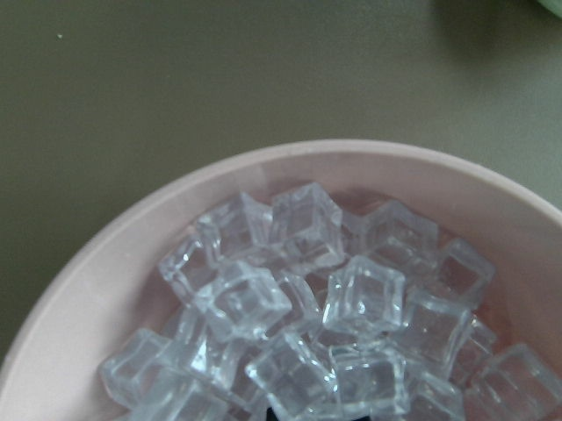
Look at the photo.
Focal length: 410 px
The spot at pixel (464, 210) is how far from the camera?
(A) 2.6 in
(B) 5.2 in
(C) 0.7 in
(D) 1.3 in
(B)
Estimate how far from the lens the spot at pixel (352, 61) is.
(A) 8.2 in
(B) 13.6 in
(A)
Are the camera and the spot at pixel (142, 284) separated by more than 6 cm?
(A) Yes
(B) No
(A)
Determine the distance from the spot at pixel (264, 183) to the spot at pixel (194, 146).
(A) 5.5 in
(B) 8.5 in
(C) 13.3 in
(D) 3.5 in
(D)
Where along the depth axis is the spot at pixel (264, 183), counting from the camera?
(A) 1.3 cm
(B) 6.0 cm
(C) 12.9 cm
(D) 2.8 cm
(C)
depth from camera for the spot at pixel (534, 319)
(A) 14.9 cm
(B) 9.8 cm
(A)
